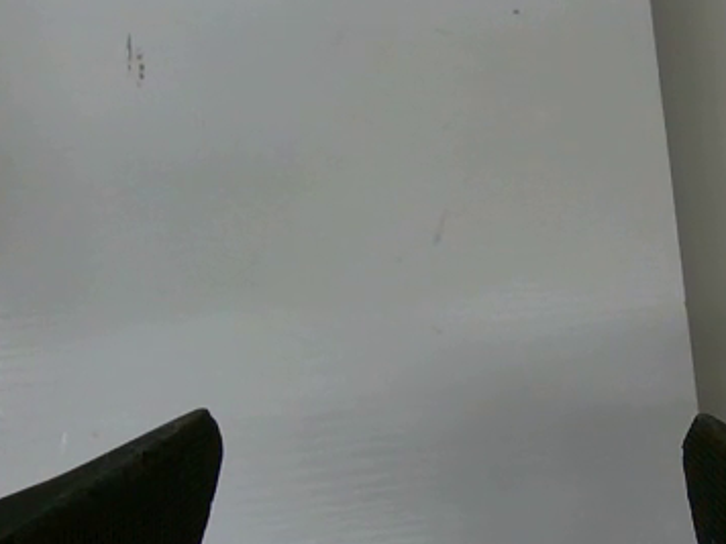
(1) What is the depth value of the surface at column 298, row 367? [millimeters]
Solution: 317 mm
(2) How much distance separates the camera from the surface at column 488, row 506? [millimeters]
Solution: 328 mm
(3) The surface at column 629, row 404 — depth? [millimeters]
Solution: 348 mm
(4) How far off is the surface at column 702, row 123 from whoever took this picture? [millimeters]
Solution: 369 mm
